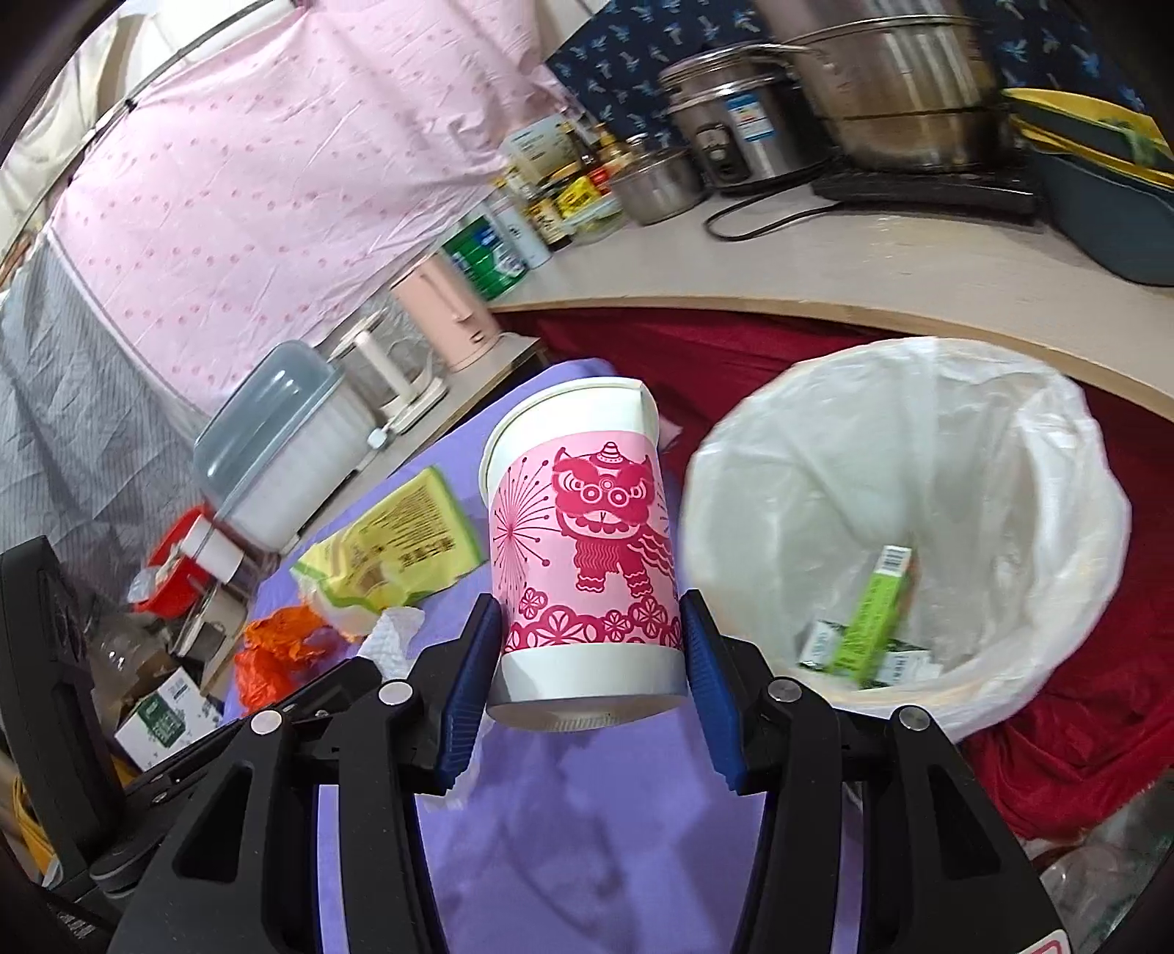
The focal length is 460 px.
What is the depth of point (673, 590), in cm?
10.9
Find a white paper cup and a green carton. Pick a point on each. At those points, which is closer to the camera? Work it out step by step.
White paper cup: pixel (582, 543), depth ≈ 10.3 cm
Green carton: pixel (872, 616), depth ≈ 30.5 cm
Compare the depths: 10.3 < 30.5
Closer to the camera: white paper cup
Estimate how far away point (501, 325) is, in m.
0.978
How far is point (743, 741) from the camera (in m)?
0.067
